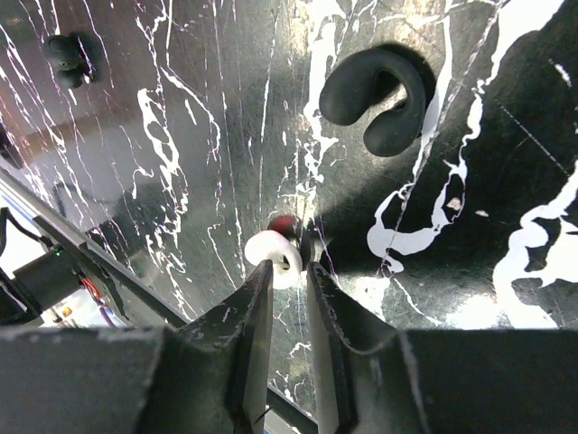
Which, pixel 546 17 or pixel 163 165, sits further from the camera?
pixel 163 165

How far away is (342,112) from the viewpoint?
0.088 meters

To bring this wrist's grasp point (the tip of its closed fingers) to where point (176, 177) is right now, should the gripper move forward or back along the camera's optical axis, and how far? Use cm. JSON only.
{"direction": "forward", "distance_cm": 4.0}

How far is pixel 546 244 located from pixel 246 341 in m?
0.076

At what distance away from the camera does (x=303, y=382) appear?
0.223 m

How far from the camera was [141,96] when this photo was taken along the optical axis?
17.0 centimetres

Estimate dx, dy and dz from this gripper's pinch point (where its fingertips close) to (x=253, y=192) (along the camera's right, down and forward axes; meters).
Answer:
(-0.015, -0.032, 0.003)

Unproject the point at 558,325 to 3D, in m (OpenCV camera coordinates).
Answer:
(0.073, 0.029, 0.096)

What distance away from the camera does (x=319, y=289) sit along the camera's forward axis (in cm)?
10.5

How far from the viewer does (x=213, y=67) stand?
129mm

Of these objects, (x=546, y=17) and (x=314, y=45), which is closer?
(x=546, y=17)

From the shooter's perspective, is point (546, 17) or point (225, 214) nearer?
point (546, 17)

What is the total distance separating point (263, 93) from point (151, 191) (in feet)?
0.420

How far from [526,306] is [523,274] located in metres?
0.011

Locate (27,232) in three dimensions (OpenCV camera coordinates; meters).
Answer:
(-0.375, 0.017, 0.495)

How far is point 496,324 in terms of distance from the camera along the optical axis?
108mm

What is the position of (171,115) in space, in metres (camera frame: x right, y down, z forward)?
(-0.056, -0.048, 0.162)

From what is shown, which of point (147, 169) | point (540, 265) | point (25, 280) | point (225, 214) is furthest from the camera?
point (25, 280)

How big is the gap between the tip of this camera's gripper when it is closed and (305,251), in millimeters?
10

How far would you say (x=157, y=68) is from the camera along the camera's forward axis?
150 millimetres

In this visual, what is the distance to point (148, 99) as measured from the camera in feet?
0.549

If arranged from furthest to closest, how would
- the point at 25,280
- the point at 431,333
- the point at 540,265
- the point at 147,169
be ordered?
the point at 25,280 > the point at 147,169 > the point at 540,265 > the point at 431,333

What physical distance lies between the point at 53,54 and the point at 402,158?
18.3 cm

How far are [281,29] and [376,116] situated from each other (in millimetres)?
38

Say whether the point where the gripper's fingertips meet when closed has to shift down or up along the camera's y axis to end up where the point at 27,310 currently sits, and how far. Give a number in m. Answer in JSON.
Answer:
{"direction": "down", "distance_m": 0.085}

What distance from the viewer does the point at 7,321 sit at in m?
0.387
